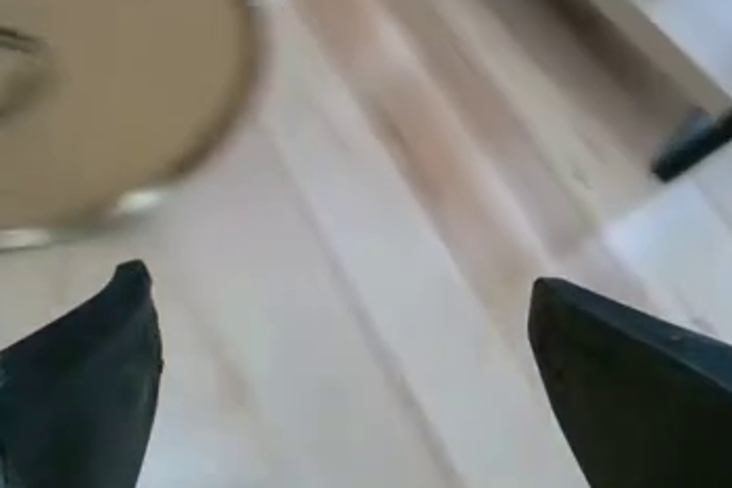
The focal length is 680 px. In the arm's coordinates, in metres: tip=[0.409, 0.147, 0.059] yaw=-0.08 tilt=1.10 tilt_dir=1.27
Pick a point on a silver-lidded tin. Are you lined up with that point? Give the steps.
Silver-lidded tin: pixel (30, 36)
Spot straight below the gripper: (232, 429)
Gap right in the picture ≈ -0.061 m
Gap up in the picture ≈ 0.039 m
Picture right, in the arm's axes = (cos(yaw), sin(yaw)) = (cos(-0.08), sin(-0.08)) = (0.997, -0.080)
Picture up, in the arm's axes = (-sin(yaw), cos(yaw)) = (0.080, 0.997)
Move = gap right · picture right + gap up · picture up = -0.061 · (0.997, -0.080) + 0.039 · (0.080, 0.997) = (-0.058, 0.044) m
Goal = tip + move = (0.409, 0.147) + (-0.058, 0.044) = (0.351, 0.191) m
Length of the move = √((-0.058)² + 0.044²) = 0.073 m
Lined up (within 0.02 m)? 0.073 ≥ 0.02, so no
